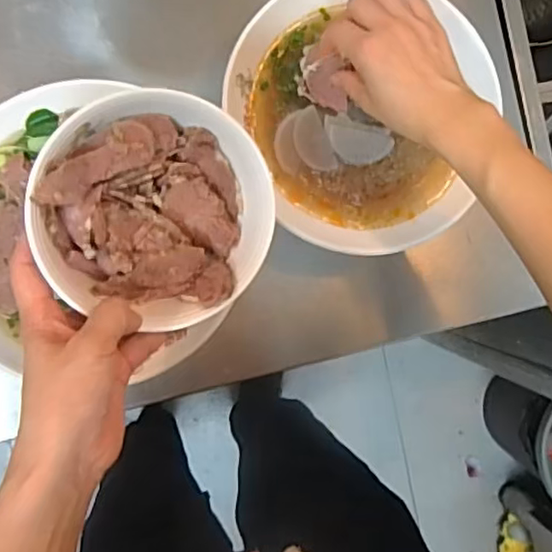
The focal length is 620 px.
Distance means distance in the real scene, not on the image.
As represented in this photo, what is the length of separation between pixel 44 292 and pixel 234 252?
0.392 ft

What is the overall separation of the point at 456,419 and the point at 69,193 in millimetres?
1235

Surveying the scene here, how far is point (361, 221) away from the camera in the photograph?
1.664 feet

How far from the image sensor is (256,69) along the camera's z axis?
0.49 metres

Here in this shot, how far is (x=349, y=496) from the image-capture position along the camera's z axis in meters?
0.65

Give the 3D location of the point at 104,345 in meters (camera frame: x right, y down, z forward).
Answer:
(-0.090, 0.035, 0.338)

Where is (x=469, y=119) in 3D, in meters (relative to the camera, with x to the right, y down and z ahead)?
(0.128, -0.104, 0.390)

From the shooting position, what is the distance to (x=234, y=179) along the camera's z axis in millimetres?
411

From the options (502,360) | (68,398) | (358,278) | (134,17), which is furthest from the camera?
(502,360)

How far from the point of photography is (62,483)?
1.072 ft

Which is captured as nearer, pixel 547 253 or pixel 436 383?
pixel 547 253

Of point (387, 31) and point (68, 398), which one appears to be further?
point (387, 31)

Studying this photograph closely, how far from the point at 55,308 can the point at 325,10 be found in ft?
1.07

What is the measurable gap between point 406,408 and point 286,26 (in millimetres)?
1081

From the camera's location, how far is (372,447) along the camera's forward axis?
1410 mm

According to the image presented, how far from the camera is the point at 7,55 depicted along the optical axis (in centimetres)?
53.0

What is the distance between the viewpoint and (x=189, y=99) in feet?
1.22

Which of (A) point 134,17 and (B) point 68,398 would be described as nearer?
(B) point 68,398

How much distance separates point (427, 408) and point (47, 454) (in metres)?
1.20

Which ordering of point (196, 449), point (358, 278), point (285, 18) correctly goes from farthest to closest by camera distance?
point (196, 449), point (358, 278), point (285, 18)

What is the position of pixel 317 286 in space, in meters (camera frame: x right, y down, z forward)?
(0.039, 0.008, 0.564)

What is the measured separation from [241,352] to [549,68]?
713mm

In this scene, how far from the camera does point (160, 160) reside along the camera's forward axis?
0.39 m
